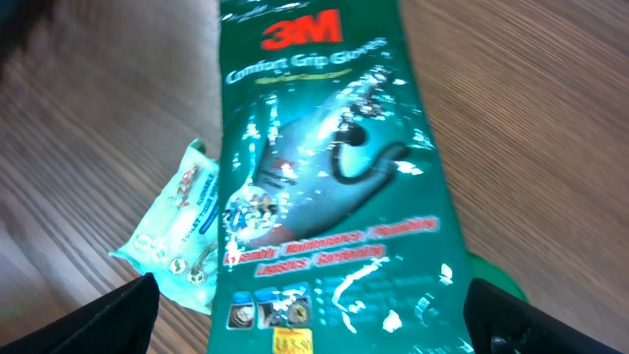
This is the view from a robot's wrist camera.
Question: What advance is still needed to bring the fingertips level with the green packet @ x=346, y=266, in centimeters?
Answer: Roughly 5.7 cm.

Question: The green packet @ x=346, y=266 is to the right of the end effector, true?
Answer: Yes.

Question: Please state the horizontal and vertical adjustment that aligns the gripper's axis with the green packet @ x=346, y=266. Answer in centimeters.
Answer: Right: 1.7 cm and down: 3.8 cm.

